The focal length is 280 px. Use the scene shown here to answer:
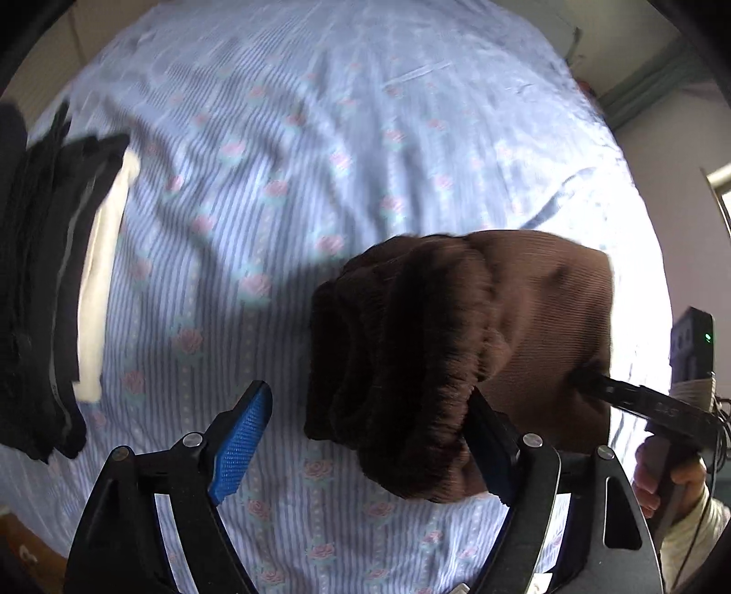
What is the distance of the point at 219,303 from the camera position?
0.179m

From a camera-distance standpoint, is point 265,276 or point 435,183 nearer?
point 265,276

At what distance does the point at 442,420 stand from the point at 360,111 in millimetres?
289

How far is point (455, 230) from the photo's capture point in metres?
0.239

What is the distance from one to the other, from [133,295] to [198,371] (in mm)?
82

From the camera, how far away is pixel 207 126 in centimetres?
19.8

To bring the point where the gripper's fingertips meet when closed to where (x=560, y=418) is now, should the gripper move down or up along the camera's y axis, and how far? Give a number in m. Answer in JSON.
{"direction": "down", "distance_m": 0.025}

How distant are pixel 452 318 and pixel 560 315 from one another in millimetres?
73

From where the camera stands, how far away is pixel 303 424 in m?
0.182

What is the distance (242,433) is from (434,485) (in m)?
0.074

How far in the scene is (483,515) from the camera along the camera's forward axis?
0.204 metres

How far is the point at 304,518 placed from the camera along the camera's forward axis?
17.0cm

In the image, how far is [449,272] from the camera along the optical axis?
0.102 metres

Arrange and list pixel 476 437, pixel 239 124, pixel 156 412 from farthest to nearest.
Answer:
pixel 239 124 > pixel 156 412 > pixel 476 437

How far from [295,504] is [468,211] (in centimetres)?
29.7

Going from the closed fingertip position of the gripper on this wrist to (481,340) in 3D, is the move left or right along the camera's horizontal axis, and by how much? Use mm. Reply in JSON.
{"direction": "right", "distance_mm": 44}

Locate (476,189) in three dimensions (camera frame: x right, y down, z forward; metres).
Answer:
(0.119, -0.126, 0.258)

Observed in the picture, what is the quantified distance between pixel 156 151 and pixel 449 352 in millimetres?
293

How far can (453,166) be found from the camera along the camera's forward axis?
0.255m

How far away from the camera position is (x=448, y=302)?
0.326 ft

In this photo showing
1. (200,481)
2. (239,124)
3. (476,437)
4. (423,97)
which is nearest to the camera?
(200,481)

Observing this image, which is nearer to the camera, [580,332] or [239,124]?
[580,332]

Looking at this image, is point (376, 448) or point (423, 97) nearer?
point (376, 448)

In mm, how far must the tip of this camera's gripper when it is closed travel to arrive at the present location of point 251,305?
101

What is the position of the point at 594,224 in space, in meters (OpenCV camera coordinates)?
(0.383, -0.143, 0.332)

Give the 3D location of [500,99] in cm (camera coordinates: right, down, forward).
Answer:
(22.4, -34.3, 32.2)

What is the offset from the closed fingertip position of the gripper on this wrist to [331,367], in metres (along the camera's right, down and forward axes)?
(-0.018, -0.002, 0.032)
